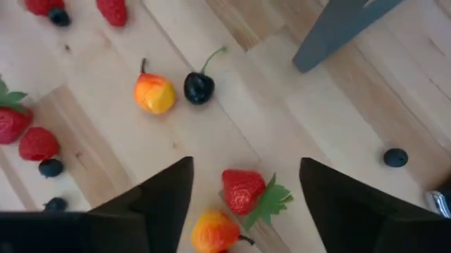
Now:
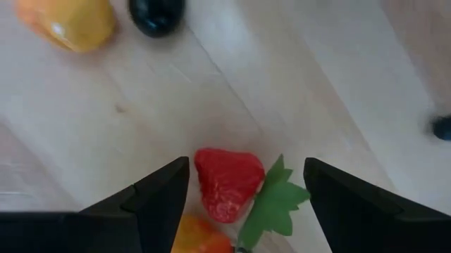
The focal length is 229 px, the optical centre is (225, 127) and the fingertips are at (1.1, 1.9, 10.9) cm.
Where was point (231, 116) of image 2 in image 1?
[241, 150]
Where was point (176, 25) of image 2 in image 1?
[209, 98]
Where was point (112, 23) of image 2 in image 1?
[175, 98]
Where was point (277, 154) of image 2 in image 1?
[272, 173]
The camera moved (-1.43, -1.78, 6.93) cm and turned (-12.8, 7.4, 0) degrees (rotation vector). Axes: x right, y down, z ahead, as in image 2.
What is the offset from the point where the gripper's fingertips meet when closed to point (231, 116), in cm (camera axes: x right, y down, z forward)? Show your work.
Match in image 1: (241, 150)
Lens distortion: small
Corrected for the turn = (241, 150) rotated by (12.8, -7.4, 0) degrees = (211, 99)
Disparity in x = 211 - 231 = -20 px
Pixels from centre = 211 - 225 = -14 px
Depth = (focal length * move right - pixels from centre * move ahead) / disparity = (229 * (-1.43) - (-14) * 6.93) / (-20) = (-327.47 - (-97.02)) / (-20) = -230.45 / (-20) = 11.5 cm
Right of the camera = (x - centre x) * depth / focal length = (231 - 225) * 11.5 / 229 = 0.3 cm
Down from the camera = (y - centre y) * depth / focal length = (116 - 127) * 11.5 / 229 = -0.6 cm
Offset = (right, down, depth) - fingertips = (0.3, -0.6, 11.5) - (1.1, 1.9, 10.9) = (-0.8, -2.5, 0.6) cm
If I closed now, would that point be between the fingertips? no
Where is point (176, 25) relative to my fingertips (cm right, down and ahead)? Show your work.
Match in image 1: (209, 98)
Lens distortion: small
Corrected for the turn = (209, 98) rotated by (12.8, -7.4, 0) degrees = (177, 42)
Disparity in y = 42 - 25 = 17 px
Pixels from centre = 42 - 127 = -85 px
Depth = (focal length * move down - pixels from centre * move ahead) / disparity = (229 * (-1.78) - (-85) * 6.93) / 17 = (-407.62 - (-589.05)) / 17 = 181.43 / 17 = 10.7 cm
Right of the camera = (x - centre x) * depth / focal length = (176 - 225) * 10.7 / 229 = -2.3 cm
Down from the camera = (y - centre y) * depth / focal length = (25 - 127) * 10.7 / 229 = -4.8 cm
Offset = (right, down, depth) - fingertips = (-2.3, -4.8, 10.7) - (1.1, 1.9, 10.9) = (-3.4, -6.7, -0.2) cm
If I closed now, would that point be between the fingertips? no
